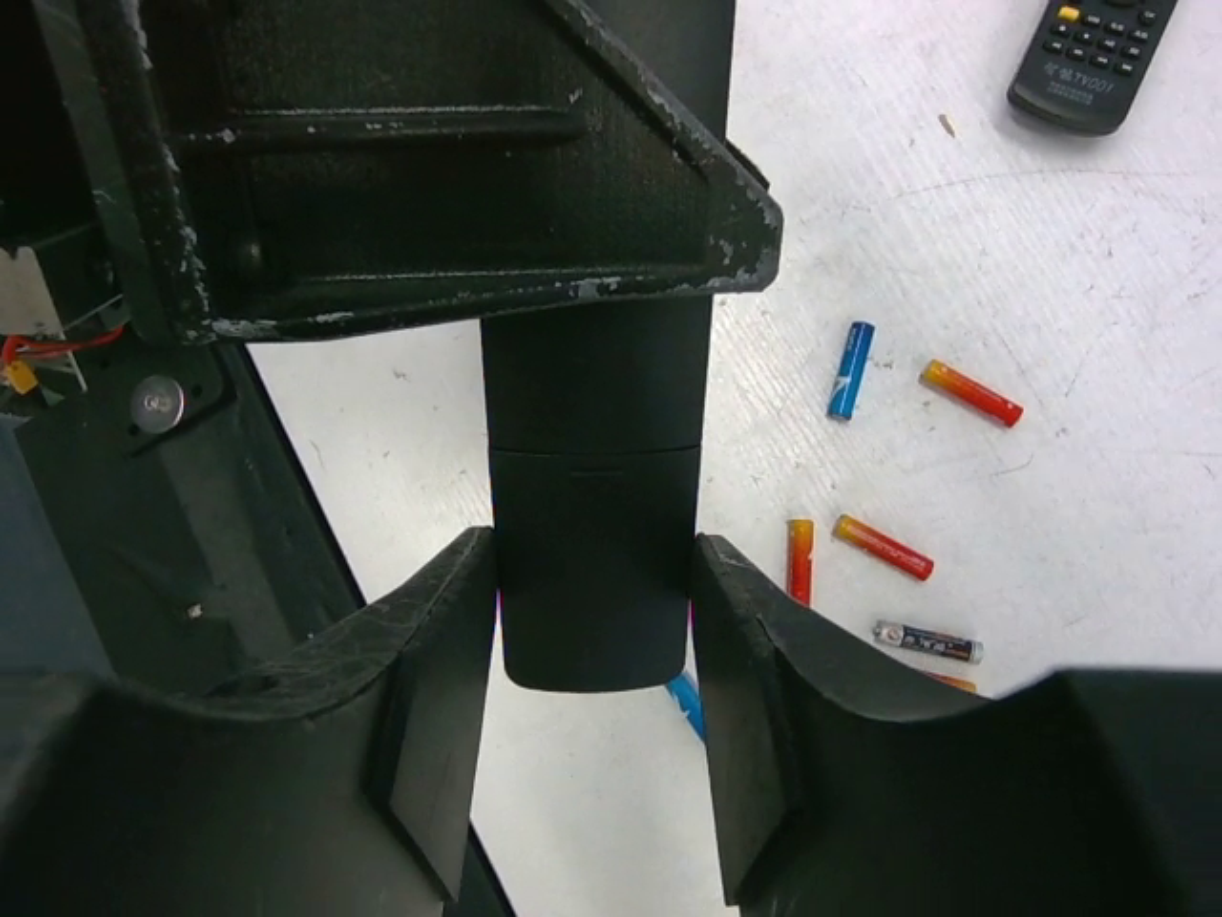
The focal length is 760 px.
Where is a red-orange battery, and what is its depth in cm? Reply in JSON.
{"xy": [850, 530], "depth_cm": 32.2}
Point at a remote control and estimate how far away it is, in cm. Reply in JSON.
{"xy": [1083, 67], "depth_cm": 30.7}
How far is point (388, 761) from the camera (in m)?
0.075
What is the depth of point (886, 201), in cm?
33.9
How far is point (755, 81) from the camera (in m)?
0.353
